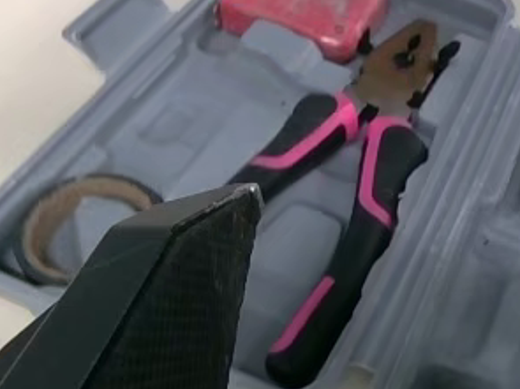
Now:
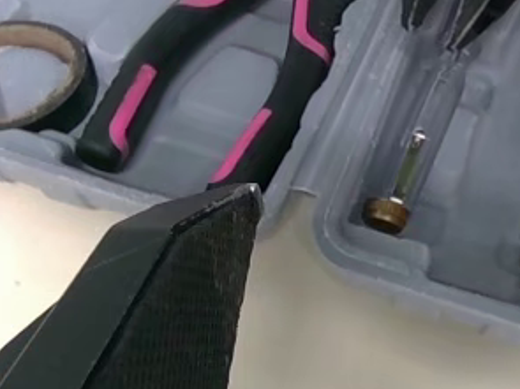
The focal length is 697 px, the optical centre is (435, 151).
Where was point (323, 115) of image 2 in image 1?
[384, 287]
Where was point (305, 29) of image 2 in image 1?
[371, 194]
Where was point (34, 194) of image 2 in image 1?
hidden
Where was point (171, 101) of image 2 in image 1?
hidden
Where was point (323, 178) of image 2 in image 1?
[381, 354]
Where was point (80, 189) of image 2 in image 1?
hidden
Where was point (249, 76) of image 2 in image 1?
[313, 237]
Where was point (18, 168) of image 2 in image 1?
hidden
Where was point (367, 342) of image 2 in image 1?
out of view
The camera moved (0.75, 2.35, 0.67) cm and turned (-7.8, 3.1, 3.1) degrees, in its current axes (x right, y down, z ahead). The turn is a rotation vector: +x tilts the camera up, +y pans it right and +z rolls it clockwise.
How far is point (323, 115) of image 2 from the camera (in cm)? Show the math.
Same point in image 1: (384, 287)
Lens distortion: small
Corrected for the turn = (384, 287) rotated by (7.8, -3.1, -3.1) degrees = (352, 194)
Shift in y = 194 − 115 = 79 px
Pixels from centre = 194 − 151 = 43 px
Depth = (focal length × move down − pixels from centre × move ahead) ÷ shift = (697 × 2.35 − 43 × 0.67) ÷ 79 = (1637.95 − 28.81) ÷ 79 = 1609.14 ÷ 79 = 20.4 cm
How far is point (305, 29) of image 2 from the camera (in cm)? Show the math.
Same point in image 1: (371, 194)
Lens distortion: small
Corrected for the turn = (371, 194) rotated by (7.8, -3.1, -3.1) degrees = (333, 103)
Shift in y = 103 − 29 = 74 px
Pixels from centre = 103 − 151 = -48 px
Depth = (focal length × move down − pixels from centre × move ahead) ÷ shift = (697 × 2.35 − (-48) × 0.67) ÷ 74 = (1637.95 − (-32.16)) ÷ 74 = 1670.11 ÷ 74 = 22.6 cm
